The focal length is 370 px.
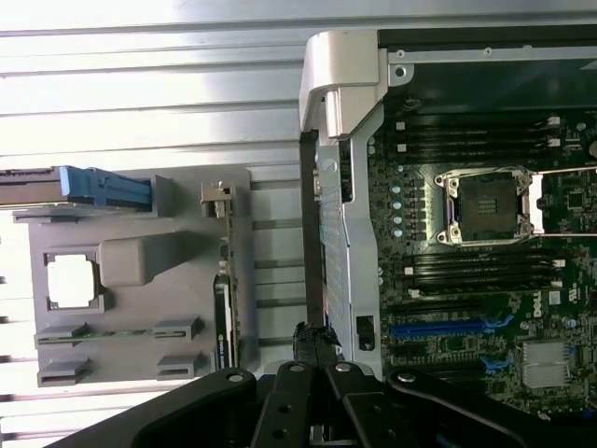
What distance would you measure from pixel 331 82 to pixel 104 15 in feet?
0.95

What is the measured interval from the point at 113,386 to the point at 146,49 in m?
0.34

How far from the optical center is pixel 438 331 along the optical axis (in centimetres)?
35.8

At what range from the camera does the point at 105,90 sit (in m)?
0.36

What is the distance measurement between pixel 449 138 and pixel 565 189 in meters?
0.13

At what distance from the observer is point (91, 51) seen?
0.36 metres

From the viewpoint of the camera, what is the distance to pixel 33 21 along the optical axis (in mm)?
356

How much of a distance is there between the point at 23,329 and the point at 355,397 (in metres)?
0.41

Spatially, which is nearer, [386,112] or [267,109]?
[386,112]

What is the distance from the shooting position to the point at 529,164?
35.5 centimetres

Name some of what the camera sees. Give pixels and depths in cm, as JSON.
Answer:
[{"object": "gpu", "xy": [222, 322], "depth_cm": 28.8}]

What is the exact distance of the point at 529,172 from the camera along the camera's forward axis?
354 mm

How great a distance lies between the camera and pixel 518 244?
35.6 centimetres

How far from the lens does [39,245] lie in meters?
0.35

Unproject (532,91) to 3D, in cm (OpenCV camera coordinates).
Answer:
(18.9, -11.0, 29.3)

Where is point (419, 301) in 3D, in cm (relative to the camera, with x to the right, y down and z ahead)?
(11.9, 7.2, 35.7)

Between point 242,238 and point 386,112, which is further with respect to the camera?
point 242,238

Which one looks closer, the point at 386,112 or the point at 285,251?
the point at 386,112
